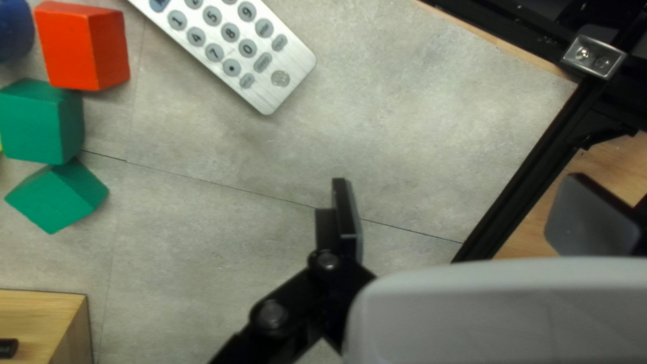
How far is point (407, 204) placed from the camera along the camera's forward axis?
0.31 m

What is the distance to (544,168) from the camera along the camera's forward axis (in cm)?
28.5

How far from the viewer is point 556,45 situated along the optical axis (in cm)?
24.4

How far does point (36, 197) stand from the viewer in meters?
0.23

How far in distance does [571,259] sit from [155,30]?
0.23m

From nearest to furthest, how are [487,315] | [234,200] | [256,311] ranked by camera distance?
[487,315]
[256,311]
[234,200]

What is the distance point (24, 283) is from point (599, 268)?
1.265ft

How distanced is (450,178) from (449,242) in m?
0.07

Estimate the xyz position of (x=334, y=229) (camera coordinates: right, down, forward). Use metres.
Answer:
(0.004, 0.015, 0.121)

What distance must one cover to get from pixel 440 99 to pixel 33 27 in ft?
0.84

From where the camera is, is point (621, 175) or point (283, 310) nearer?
point (283, 310)

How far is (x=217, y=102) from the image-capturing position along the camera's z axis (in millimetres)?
241

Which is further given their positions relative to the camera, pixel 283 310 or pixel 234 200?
pixel 234 200

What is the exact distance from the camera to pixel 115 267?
0.30 m

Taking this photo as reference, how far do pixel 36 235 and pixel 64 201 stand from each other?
7.3 cm

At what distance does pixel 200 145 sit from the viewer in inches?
10.08

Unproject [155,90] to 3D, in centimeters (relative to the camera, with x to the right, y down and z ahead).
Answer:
(-10.6, -6.0, 23.3)

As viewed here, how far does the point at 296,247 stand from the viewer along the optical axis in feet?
1.04

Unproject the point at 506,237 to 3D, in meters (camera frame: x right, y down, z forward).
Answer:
(0.162, 0.047, 0.318)

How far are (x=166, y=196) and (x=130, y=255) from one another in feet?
0.23

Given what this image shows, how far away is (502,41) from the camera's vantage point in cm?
24.0

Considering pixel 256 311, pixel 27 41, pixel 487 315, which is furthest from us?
pixel 27 41

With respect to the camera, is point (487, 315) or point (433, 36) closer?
point (487, 315)
